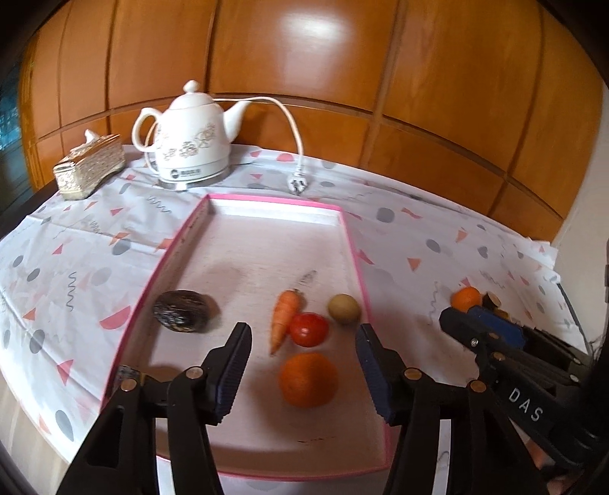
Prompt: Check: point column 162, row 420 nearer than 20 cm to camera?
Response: yes

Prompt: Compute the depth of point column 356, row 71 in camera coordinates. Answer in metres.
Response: I'd estimate 0.34 m.

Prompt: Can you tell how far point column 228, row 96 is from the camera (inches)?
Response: It's roughly 16 in from the lens.

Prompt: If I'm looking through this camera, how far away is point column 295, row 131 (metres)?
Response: I'd say 0.35 m.

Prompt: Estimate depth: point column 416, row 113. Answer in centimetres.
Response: Estimated at 37 cm.

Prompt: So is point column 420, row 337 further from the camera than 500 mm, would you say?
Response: no

